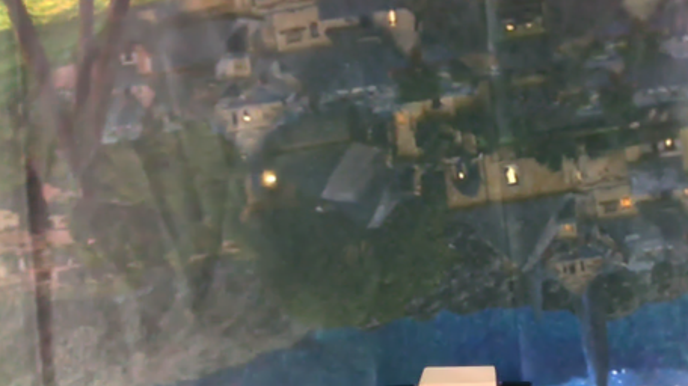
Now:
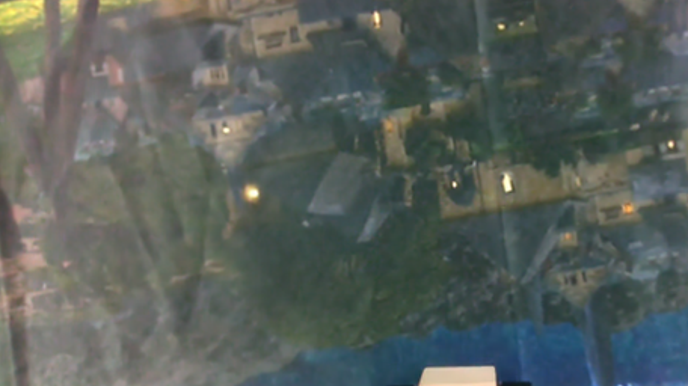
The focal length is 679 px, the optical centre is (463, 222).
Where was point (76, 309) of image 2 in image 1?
[98, 284]
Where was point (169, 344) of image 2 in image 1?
[186, 319]
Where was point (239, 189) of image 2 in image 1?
[257, 174]
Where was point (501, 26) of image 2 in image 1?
[510, 27]
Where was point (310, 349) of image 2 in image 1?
[319, 328]
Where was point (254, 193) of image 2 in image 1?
[271, 179]
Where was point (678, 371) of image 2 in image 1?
[670, 358]
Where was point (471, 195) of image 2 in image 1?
[476, 186]
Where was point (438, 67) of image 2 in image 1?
[449, 64]
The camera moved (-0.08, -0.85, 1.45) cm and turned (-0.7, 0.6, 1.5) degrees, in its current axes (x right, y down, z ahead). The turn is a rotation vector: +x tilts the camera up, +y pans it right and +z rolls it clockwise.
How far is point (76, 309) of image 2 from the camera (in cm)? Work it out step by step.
Match in image 1: (98, 284)
Lens distortion: small
Without the rotation = (98, 284) rotated by (0.7, -0.6, -1.5) degrees = (91, 286)
Parallax in y = 286 - 309 = -23 px
Pixels from centre = 286 - 222 = 64 px
Depth = (focal length * move down - pixels from centre * move ahead) / parallax = (679 * (-0.85) - 64 * 1.45) / (-23) = (-577.15 - 92.8) / (-23) = -669.95 / (-23) = 29.1 cm
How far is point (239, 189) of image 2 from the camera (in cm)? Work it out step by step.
Match in image 1: (257, 174)
Lens distortion: small
Without the rotation = (257, 174) rotated by (0.7, -0.6, -1.5) degrees = (248, 171)
Parallax in y = 171 - 189 = -18 px
Pixels from centre = 171 - 222 = -51 px
Depth = (focal length * move down - pixels from centre * move ahead) / parallax = (679 * (-0.85) - (-51) * 1.45) / (-18) = (-577.15 - (-73.95)) / (-18) = -503.2 / (-18) = 28.0 cm
